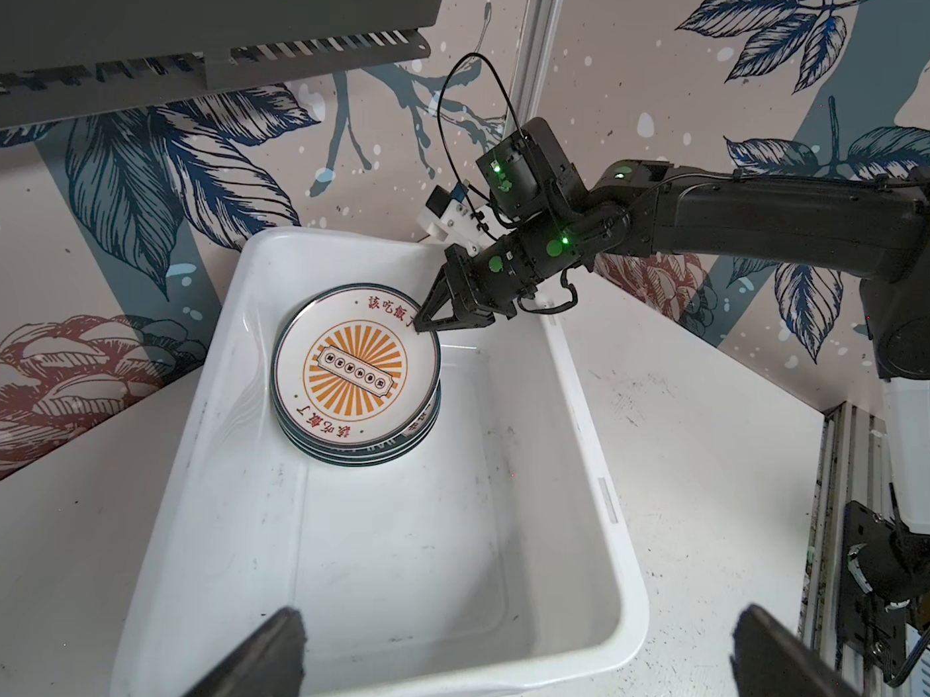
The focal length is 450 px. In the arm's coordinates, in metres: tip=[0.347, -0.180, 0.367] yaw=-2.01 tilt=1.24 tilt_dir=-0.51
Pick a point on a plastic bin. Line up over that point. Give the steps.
Plastic bin: at (607, 507)
Going straight down, the gripper lands: below the picture
Error right in the picture ≈ 0.120 m
Error up in the picture ≈ 0.146 m
Picture right, in the arm's axes = (cos(yaw), sin(yaw)) = (cos(-2.01), sin(-2.01)) = (-0.425, -0.905)
Picture up, in the arm's axes = (-sin(yaw), cos(yaw)) = (0.905, -0.425)
Move = error right × picture right + error up × picture up = 0.120 × (-0.425, -0.905) + 0.146 × (0.905, -0.425) = (0.081, -0.171) m
Target = tip + move = (0.347, -0.180) + (0.081, -0.171) = (0.428, -0.351) m
Length of the move = √(0.081² + (-0.171)²) = 0.189 m
Lined up already (within 0.02 m)? 0.189 ≥ 0.02, so no
